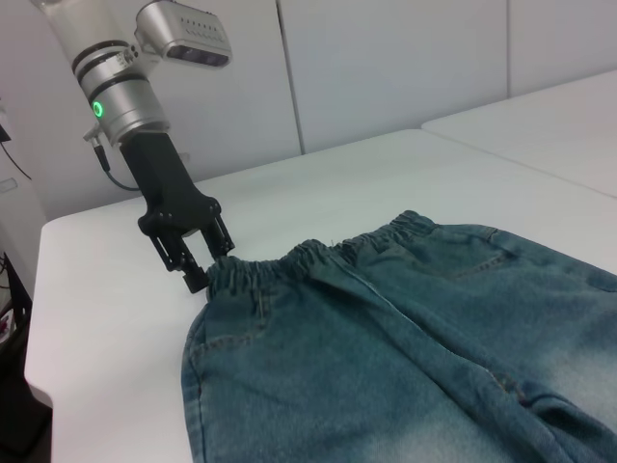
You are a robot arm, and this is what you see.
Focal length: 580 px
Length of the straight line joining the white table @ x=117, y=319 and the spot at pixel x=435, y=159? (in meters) 0.486
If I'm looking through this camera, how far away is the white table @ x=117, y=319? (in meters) 0.559
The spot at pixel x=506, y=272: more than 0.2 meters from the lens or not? yes
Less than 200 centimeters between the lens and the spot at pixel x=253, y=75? yes
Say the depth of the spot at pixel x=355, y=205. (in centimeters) 71.8
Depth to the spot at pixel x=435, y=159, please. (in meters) 0.828
